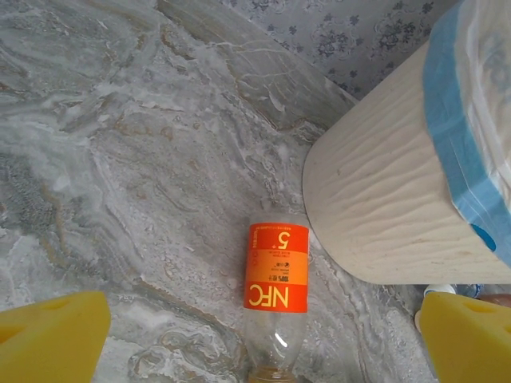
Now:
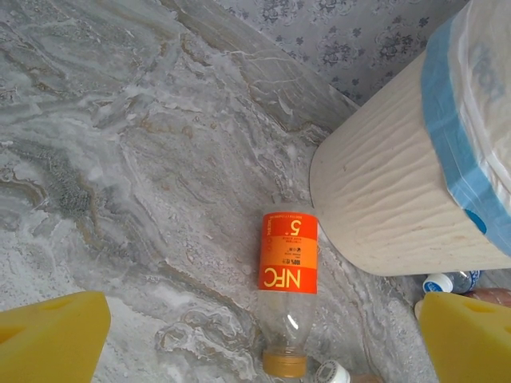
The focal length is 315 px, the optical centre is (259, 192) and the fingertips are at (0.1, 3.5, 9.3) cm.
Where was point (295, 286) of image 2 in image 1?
[283, 305]
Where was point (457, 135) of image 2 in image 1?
[463, 140]
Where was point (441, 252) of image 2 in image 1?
[444, 267]
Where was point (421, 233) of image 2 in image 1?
[421, 246]
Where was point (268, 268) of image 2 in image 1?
[254, 285]
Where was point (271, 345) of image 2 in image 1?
[257, 368]
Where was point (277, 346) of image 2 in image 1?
[264, 368]
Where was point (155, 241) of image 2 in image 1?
[129, 256]
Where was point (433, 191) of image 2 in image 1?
[436, 202]
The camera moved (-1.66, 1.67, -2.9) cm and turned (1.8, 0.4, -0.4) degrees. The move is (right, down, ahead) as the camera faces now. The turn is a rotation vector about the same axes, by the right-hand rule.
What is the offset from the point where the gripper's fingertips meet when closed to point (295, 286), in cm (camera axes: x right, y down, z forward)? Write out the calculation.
Same point in image 1: (283, 305)
Lens distortion: small
Without the rotation = (283, 305) rotated by (-1.8, -0.4, 0.4) degrees = (280, 316)
Disparity in y = 316 − 286 = 30 px
Pixels from centre = 316 − 192 = 124 px
Depth = (focal length × move down − pixels from centre × move ahead) ÷ disparity = (315 × 1.67 − 124 × (-2.9)) ÷ 30 = (526.05 − (-359.6)) ÷ 30 = 885.65 ÷ 30 = 29.5 cm
Right of the camera = (x − centre x) × depth ÷ focal length = (295 − 259) × 29.5 ÷ 315 = 3.4 cm
Down from the camera = (y − centre y) × depth ÷ focal length = (286 − 192) × 29.5 ÷ 315 = 8.8 cm
From the fingertips = (right, down, depth) − fingertips = (3.4, 8.8, 29.5) − (0.1, 3.5, 9.3) = (3.3, 5.3, 20.2) cm
Would the fingertips close on that exact spot? no
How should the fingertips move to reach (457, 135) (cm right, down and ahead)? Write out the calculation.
Same point in image 1: (463, 140)
Lens distortion: small
Without the rotation = (463, 140) rotated by (-1.8, -0.4, 0.4) degrees = (459, 152)
Disparity in y = 152 − 135 = 17 px
Pixels from centre = 152 − 192 = -40 px
Depth = (focal length × move down − pixels from centre × move ahead) ÷ disparity = (315 × 1.67 − (-40) × (-2.9)) ÷ 17 = (526.05 − 116) ÷ 17 = 410.05 ÷ 17 = 24.1 cm
Right of the camera ≈ 15.4 cm
Down from the camera ≈ -4.4 cm
From the fingertips = (right, down, depth) − fingertips = (15.4, -4.4, 24.1) − (0.1, 3.5, 9.3) = (15.3, -7.9, 14.8) cm
Would the fingertips close on that exact spot? no
